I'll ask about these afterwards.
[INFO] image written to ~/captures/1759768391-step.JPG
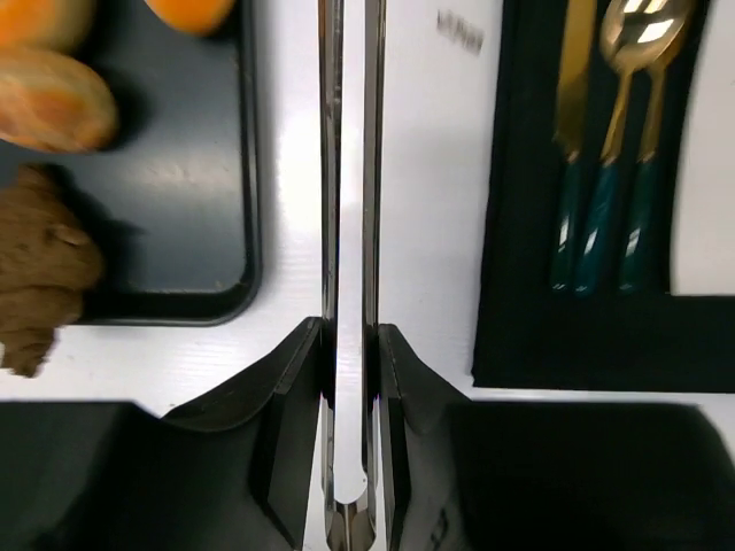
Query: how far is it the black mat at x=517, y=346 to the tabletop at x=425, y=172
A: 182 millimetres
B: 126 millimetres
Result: B
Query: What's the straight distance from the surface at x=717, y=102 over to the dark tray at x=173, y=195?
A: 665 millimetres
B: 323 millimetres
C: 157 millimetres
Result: B
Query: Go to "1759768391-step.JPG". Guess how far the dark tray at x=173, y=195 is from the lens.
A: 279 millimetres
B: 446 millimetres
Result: A
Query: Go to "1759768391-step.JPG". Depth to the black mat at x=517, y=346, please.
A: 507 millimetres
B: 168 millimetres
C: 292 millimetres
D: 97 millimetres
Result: C
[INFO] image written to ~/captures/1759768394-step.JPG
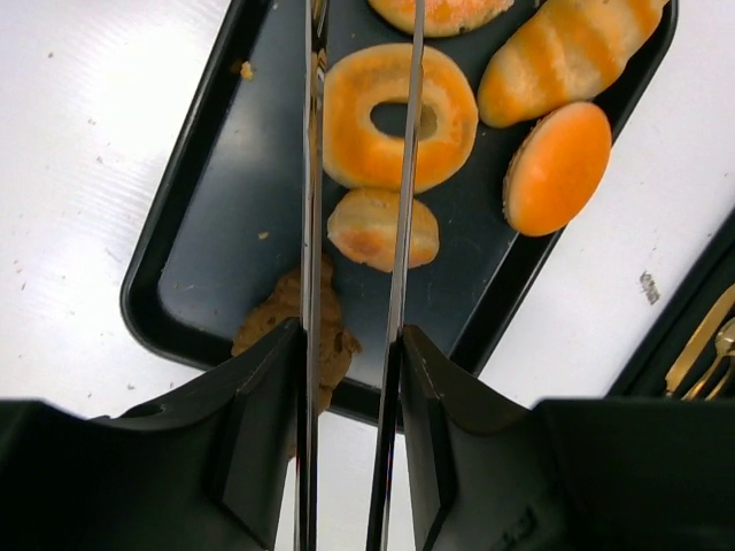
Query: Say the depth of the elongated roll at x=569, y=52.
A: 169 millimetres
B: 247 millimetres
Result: B
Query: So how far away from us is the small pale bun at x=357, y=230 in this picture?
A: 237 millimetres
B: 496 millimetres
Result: A
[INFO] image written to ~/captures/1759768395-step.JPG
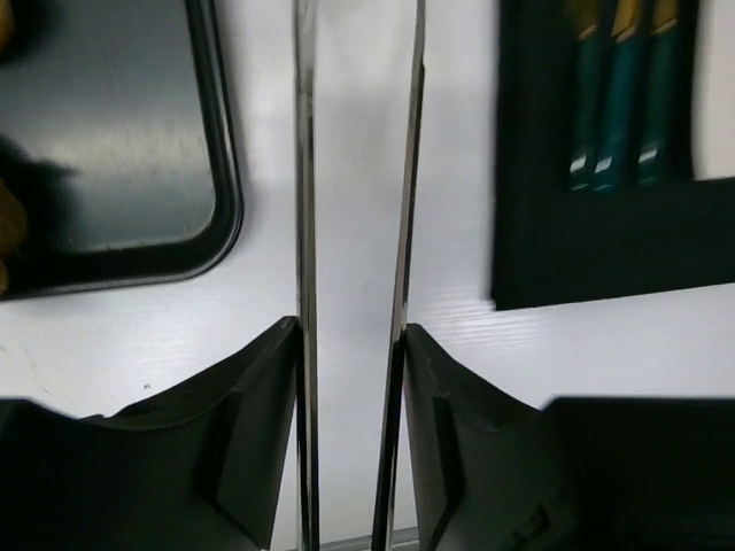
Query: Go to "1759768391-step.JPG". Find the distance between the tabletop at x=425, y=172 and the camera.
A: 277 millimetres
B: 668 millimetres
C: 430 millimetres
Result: A
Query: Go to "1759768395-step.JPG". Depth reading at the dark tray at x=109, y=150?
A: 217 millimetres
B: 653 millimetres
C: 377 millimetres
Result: A
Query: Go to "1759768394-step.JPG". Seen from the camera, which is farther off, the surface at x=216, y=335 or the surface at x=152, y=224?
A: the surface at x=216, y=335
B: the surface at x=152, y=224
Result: A
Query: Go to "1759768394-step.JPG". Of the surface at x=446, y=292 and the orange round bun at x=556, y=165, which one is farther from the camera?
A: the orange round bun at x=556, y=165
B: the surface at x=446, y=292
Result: B
